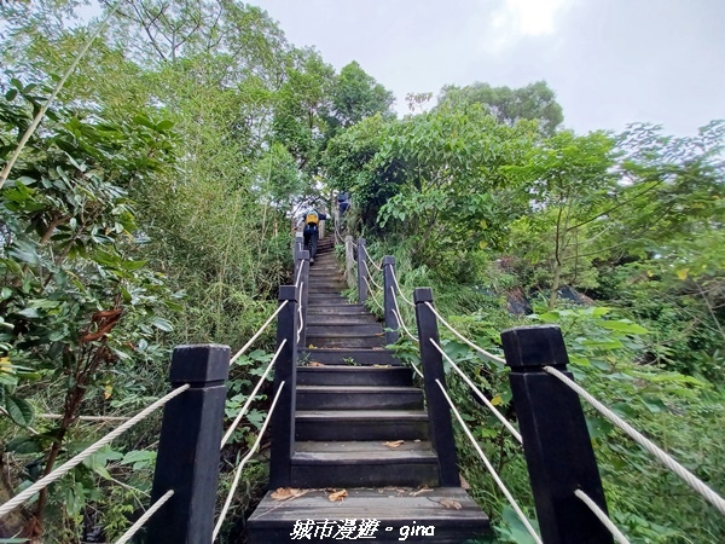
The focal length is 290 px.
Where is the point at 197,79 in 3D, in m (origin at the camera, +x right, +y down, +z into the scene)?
(-2.09, -2.44, 3.73)

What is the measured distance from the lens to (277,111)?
754 centimetres

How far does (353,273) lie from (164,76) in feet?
10.8

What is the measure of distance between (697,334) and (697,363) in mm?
351

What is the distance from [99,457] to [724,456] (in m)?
2.16

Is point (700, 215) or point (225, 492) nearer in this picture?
point (225, 492)

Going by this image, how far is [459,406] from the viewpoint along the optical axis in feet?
6.10

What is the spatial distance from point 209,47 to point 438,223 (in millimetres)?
6581

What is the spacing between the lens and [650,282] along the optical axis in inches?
134

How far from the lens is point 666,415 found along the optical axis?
135cm

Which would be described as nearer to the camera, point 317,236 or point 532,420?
point 532,420

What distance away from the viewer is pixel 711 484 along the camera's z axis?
1075 mm

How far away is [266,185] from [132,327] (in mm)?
3666

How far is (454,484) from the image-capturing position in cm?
161

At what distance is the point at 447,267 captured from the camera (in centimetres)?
432

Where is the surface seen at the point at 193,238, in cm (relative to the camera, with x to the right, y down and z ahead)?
(-161, -32, 280)

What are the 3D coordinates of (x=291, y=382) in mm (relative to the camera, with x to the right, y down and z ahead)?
(-422, 660, 1755)

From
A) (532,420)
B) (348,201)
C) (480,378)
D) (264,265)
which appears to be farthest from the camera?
(348,201)

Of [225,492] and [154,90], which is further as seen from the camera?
[154,90]

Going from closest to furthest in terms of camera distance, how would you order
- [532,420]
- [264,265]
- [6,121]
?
[532,420] → [6,121] → [264,265]

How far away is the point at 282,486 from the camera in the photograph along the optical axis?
163cm

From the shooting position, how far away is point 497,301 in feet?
13.2

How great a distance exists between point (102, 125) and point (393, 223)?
12.6 feet
